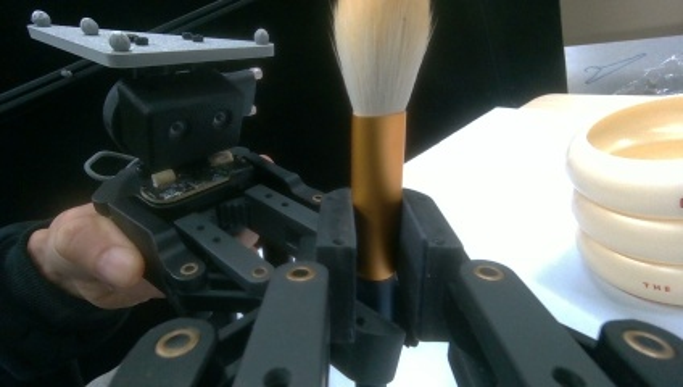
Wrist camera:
Teleop here, how wide is the gold ferrule so I can set the jaws? Tell me briefly.
=> A grasp on the gold ferrule requires a jaw opening of about 1.3cm.
How long is the gold ferrule, as best you can tell? Tell me briefly.
=> The length of the gold ferrule is about 4.3cm.
Give the depth of the brush relative to the camera. Tell me briefly.
=> The brush has a depth from the camera of 7.7cm.
